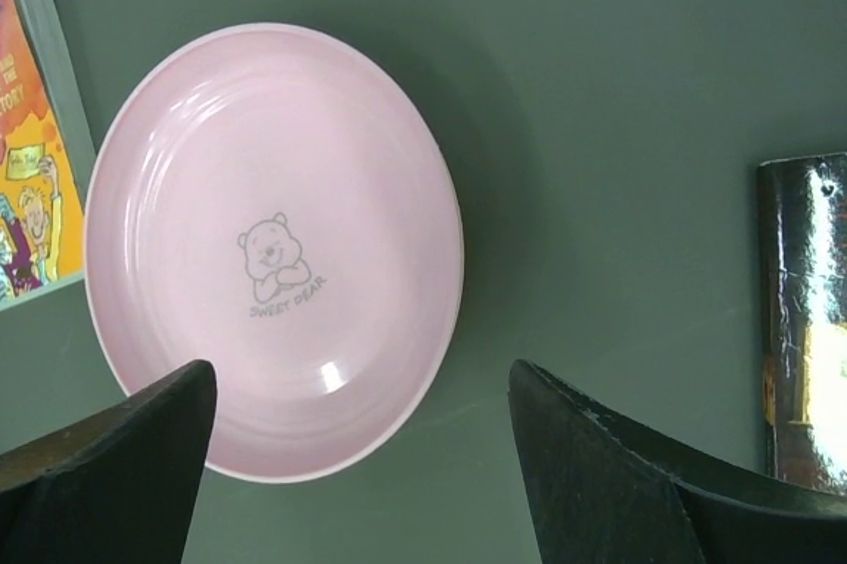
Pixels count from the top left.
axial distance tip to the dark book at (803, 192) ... 2.8 inches
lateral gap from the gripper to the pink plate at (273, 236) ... left: 1.8 inches
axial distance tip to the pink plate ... 4.6 inches
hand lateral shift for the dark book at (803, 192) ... right: 6.0 inches
